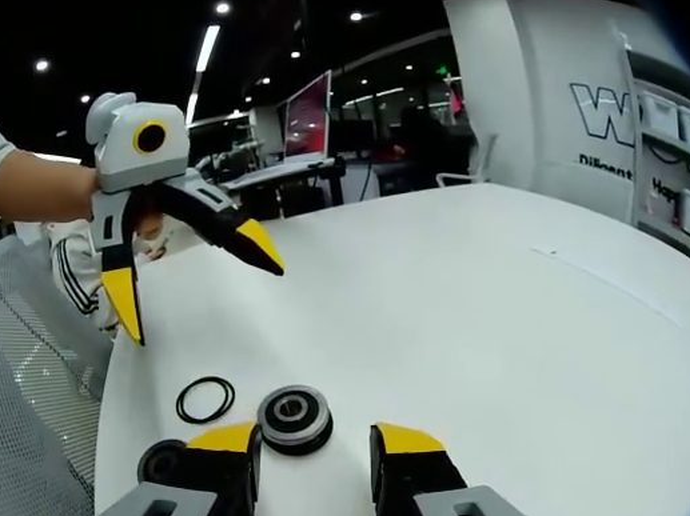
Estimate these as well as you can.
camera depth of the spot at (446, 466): 6.2 centimeters.
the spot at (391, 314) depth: 25.6 centimeters.
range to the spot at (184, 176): 20.7 centimeters.
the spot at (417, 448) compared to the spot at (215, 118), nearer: The spot at (417, 448).
